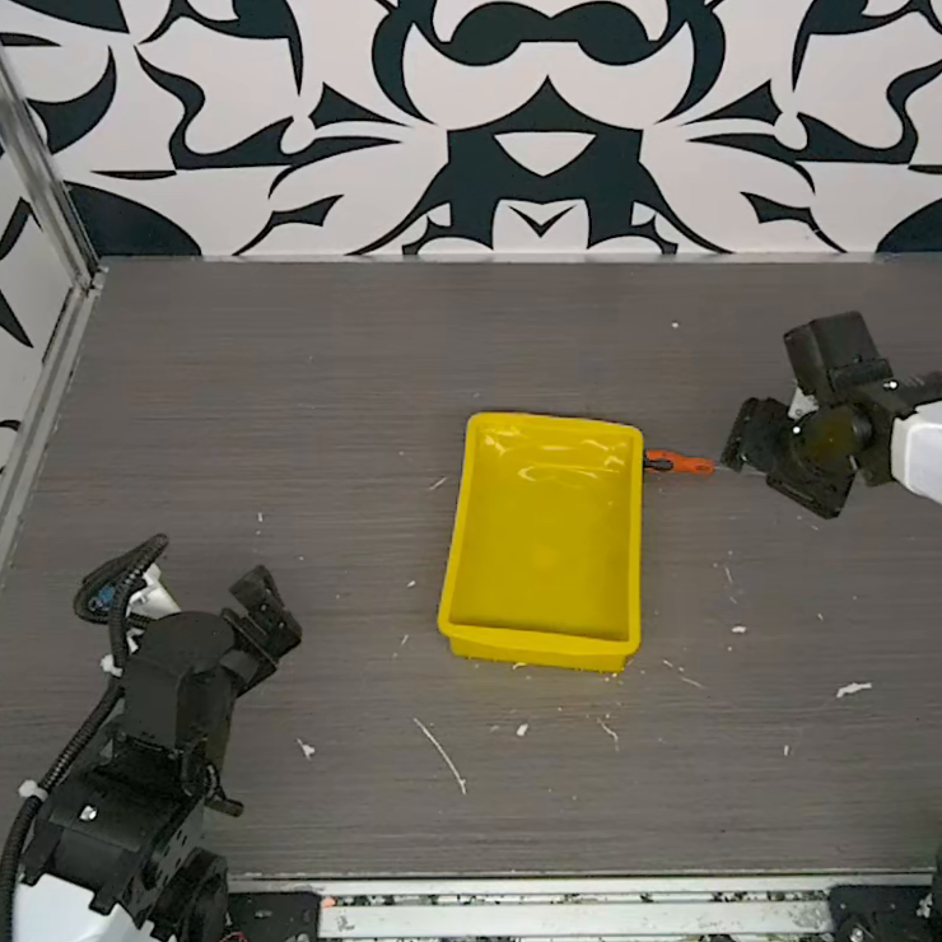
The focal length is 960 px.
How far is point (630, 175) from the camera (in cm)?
118.6
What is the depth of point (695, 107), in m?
1.12
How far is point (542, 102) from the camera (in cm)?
111.0
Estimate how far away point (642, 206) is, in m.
1.23
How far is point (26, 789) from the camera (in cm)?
59.4
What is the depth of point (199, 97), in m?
1.09
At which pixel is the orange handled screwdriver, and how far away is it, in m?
(658, 461), 1.015 m
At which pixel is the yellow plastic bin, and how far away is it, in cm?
(544, 545), 98.8 cm
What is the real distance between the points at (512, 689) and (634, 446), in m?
0.26
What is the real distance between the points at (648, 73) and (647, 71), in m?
0.008
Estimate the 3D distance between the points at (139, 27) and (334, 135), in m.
0.23
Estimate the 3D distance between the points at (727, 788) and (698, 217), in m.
0.69
